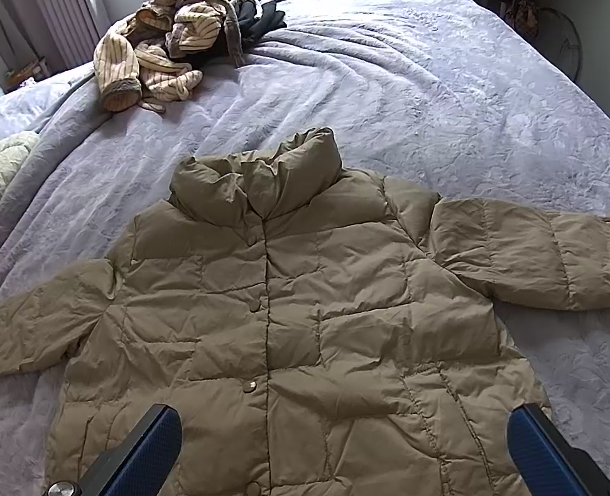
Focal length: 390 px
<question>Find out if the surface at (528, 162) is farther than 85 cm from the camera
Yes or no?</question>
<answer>No</answer>
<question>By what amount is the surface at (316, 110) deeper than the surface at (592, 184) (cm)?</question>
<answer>Around 21.9 cm</answer>
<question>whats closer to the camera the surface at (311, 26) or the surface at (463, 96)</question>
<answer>The surface at (463, 96)</answer>
